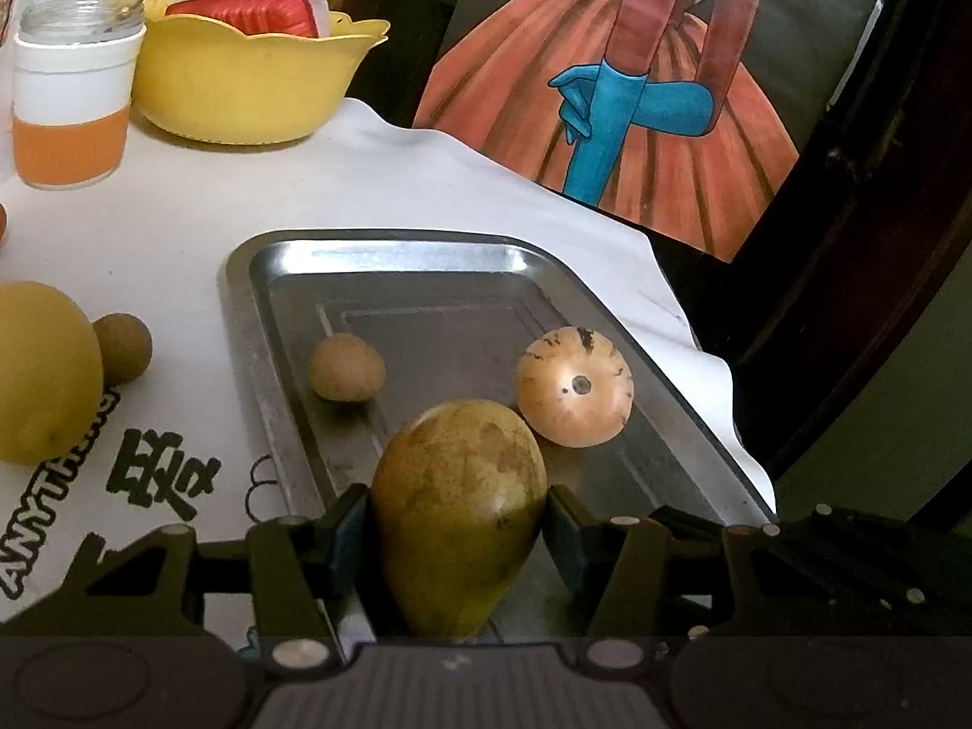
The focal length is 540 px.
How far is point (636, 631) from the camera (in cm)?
6.3
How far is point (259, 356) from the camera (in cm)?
20.0
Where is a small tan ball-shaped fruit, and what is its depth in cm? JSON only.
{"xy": [575, 380], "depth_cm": 21.4}
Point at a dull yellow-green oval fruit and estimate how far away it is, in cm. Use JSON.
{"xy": [24, 364], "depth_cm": 11.6}
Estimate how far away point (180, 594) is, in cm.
6.8
